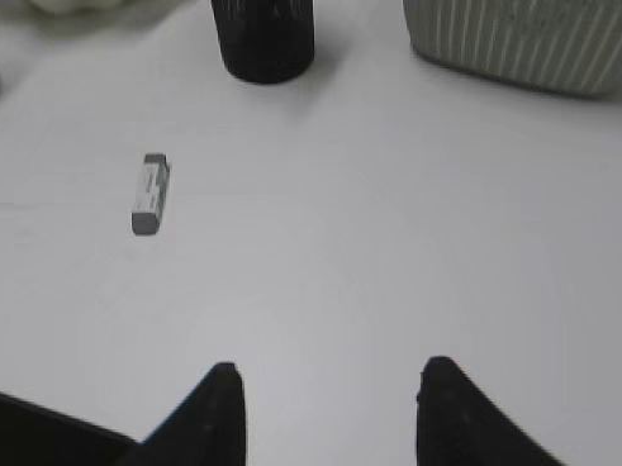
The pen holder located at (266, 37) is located 400 millimeters from the end effector's fingertips.
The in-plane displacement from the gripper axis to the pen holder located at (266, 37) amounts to 42 millimeters to the left and 47 millimeters up.
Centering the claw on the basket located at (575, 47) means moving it 175 millimeters to the right and 41 millimeters up.
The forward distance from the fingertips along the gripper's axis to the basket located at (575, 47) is 360 millimeters.
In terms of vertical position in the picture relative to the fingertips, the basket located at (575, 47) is further up.
